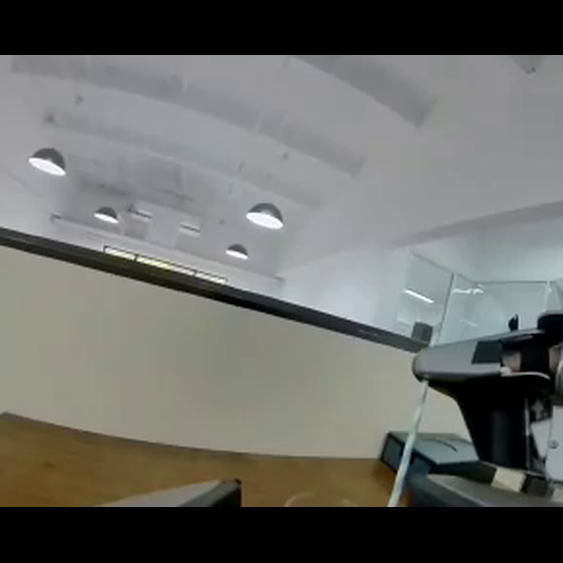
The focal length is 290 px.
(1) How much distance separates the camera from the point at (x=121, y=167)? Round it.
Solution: 5.0 m from the camera.
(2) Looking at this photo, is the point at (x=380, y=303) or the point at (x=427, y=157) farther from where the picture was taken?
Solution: The point at (x=380, y=303), I'd say.
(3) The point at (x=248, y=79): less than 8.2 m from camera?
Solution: yes
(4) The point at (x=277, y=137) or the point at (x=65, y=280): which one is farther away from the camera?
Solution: the point at (x=277, y=137)
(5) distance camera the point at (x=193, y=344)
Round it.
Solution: It's about 0.5 m away.
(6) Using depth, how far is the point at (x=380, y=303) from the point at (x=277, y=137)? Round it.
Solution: Around 2.7 m, point to point.
